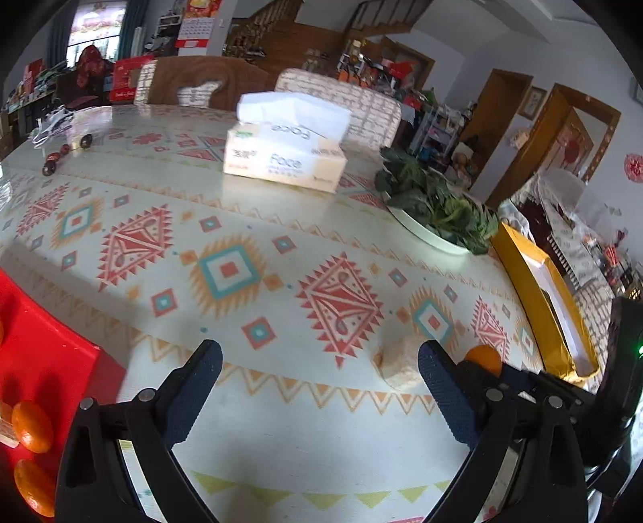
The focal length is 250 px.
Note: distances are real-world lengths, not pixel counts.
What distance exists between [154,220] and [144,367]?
0.137 m

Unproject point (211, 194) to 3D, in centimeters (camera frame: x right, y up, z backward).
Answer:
(-11.6, 8.2, -23.5)

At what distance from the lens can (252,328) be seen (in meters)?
0.157

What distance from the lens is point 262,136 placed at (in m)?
0.236

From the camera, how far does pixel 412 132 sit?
323.4 cm

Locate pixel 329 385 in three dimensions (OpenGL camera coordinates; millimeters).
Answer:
(6, -73, -147)

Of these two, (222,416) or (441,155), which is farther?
(441,155)

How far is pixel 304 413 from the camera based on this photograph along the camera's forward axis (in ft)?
0.427

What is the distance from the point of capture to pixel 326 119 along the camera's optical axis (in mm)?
257

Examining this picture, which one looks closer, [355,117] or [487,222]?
[487,222]

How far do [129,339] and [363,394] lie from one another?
0.159m

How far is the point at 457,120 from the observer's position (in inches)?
109.62

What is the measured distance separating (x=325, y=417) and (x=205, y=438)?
0.072 metres

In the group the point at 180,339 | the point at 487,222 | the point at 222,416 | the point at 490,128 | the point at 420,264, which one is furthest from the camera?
the point at 490,128

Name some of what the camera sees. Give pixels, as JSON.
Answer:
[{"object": "red tray", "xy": [48, 362]}]

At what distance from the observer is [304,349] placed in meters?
0.159

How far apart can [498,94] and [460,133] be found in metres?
0.966

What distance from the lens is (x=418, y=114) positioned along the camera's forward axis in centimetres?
304.9
